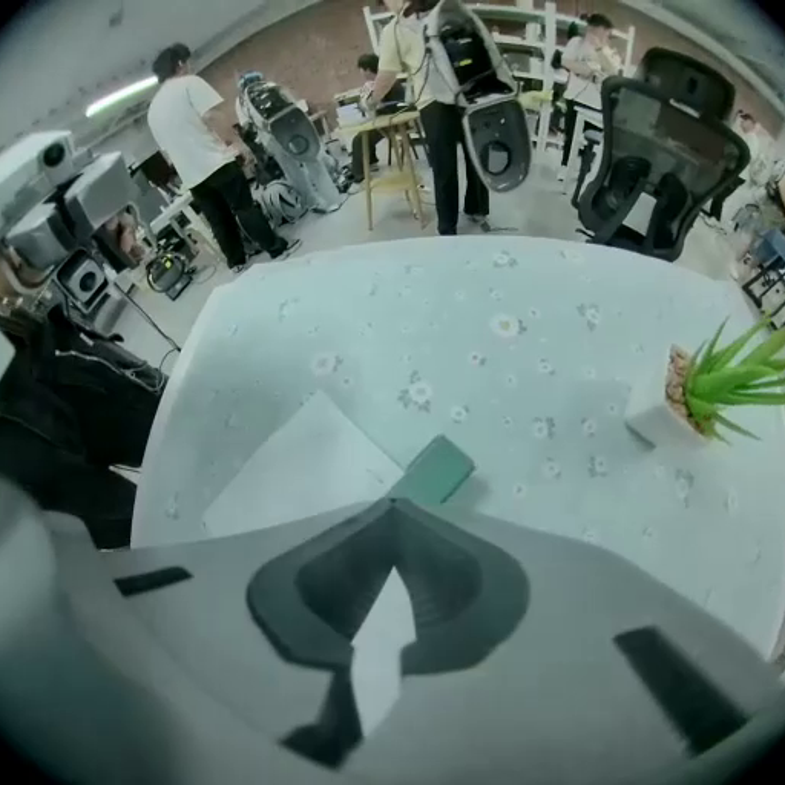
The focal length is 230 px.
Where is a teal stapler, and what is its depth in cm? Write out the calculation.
Location: (442, 469)
Edges: (412, 462), (451, 494)
Apparent size = √((451 − 412)² + (494 − 462)²) = 50 px
Physical size ≈ 2.5 cm
Depth = focal length × physical size / apparent size = 230 × 2.5 / 50 = 11.5 cm
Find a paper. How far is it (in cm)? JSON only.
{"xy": [292, 456], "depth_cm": 15.6}
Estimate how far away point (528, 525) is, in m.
0.112
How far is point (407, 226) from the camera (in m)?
1.491
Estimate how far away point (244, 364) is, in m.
0.199
